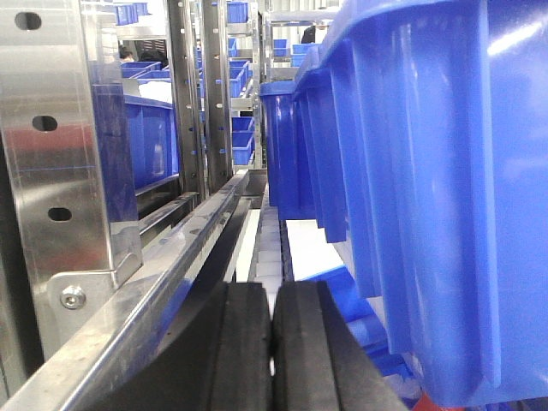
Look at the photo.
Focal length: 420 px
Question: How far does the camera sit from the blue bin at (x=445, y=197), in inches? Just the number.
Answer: 6.4

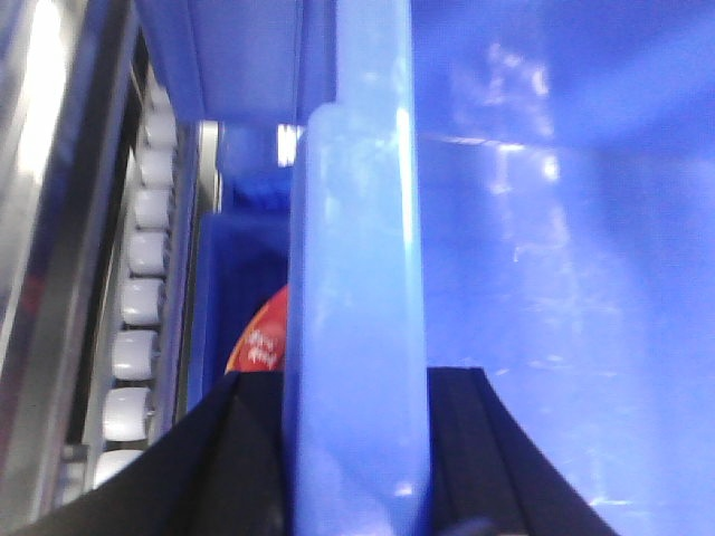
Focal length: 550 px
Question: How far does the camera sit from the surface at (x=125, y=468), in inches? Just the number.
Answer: 3.1

